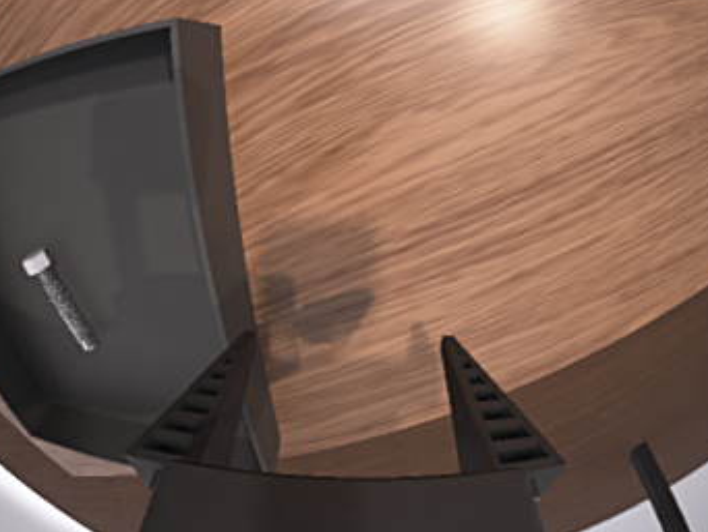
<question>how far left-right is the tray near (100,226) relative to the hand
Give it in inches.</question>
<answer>The lateral offset of the tray near (100,226) from the gripper fingertips is 4.9in left.</answer>
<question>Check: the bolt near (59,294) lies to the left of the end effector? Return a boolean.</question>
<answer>True</answer>
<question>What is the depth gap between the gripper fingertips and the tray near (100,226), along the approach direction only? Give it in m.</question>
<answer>For the fingertips to be even with the tray near (100,226), the arm must advance 0.048m.</answer>
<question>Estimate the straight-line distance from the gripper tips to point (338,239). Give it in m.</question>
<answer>The straight-line distance between the gripper tips and point (338,239) is 0.054m.</answer>
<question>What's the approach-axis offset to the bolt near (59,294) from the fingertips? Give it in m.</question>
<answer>The axial distance from the jaws to the bolt near (59,294) is 0.038m.</answer>
